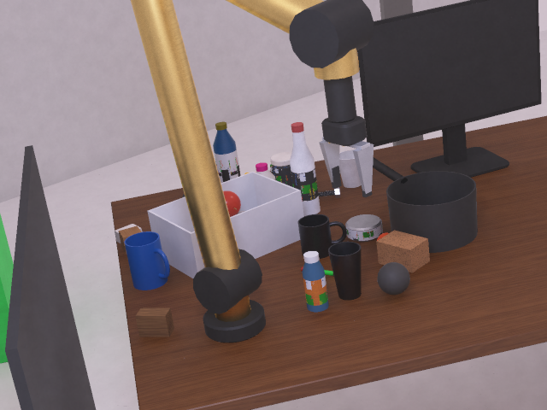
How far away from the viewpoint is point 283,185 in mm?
2383

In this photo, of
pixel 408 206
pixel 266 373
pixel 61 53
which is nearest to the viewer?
pixel 266 373

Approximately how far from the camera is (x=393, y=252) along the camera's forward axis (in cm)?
215.6

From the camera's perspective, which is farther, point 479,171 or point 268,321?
point 479,171

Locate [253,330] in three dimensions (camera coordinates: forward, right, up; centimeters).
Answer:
(197.2, -3.9, -24.6)

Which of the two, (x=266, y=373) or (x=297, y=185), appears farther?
(x=297, y=185)

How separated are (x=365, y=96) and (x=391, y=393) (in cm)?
120.5

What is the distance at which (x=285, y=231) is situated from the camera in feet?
7.677

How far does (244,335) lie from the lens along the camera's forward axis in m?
1.965

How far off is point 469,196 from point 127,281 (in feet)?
2.591

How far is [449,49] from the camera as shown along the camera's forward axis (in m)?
2.529

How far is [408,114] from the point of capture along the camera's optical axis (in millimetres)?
2548

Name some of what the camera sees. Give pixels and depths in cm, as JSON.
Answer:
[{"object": "cup", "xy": [349, 170], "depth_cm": 259.8}, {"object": "block", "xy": [155, 322], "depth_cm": 201.9}]

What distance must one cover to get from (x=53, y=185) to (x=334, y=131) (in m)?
4.149

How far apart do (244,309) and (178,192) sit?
33.10 inches

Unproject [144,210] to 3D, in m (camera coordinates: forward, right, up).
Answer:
(2.673, -0.344, -0.015)

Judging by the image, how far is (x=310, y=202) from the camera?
248.2cm

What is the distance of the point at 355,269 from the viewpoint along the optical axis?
6.686 feet
